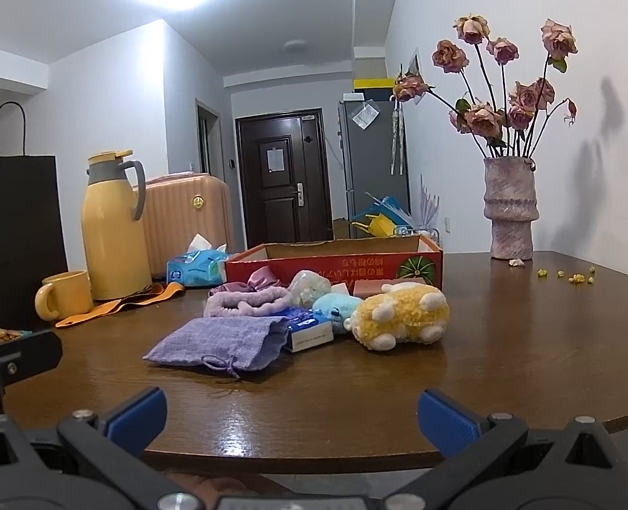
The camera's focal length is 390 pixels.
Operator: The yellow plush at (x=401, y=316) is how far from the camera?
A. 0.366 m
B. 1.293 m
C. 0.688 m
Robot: A.
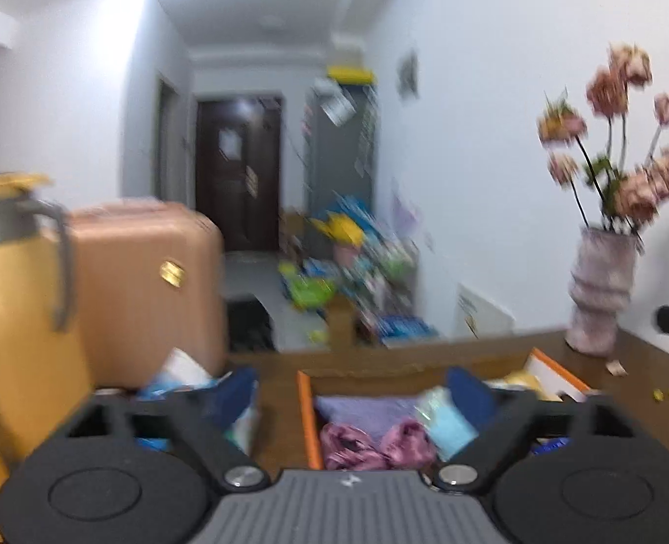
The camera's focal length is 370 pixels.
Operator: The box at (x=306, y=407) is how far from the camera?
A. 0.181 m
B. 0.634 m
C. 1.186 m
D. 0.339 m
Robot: D.
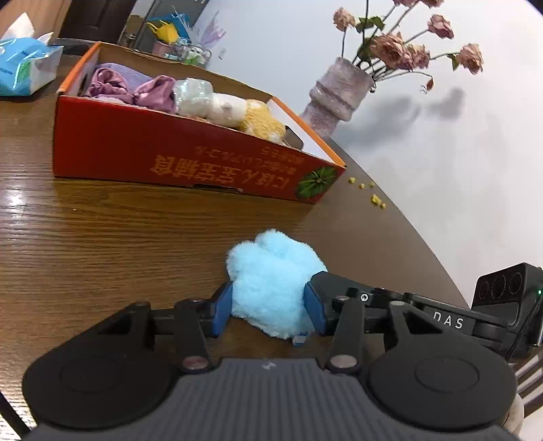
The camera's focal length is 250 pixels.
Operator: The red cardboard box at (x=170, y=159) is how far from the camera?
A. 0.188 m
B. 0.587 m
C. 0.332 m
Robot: A.
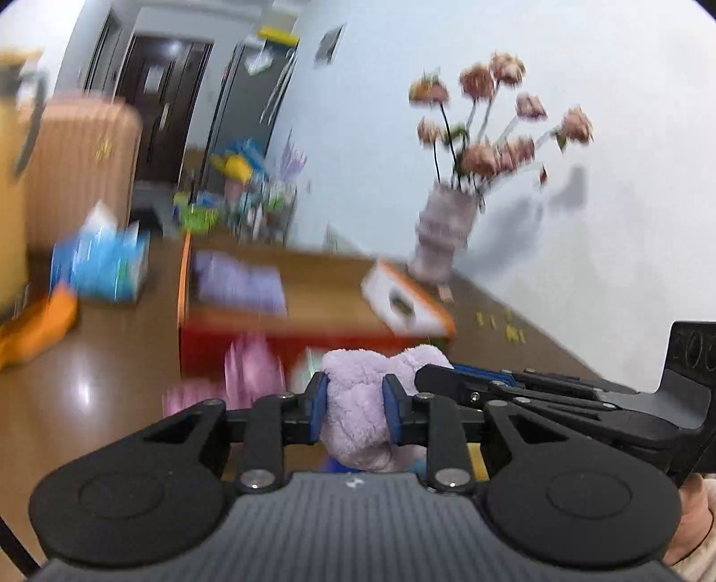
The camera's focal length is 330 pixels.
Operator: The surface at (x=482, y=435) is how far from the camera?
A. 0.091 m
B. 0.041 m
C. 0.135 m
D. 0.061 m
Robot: A.
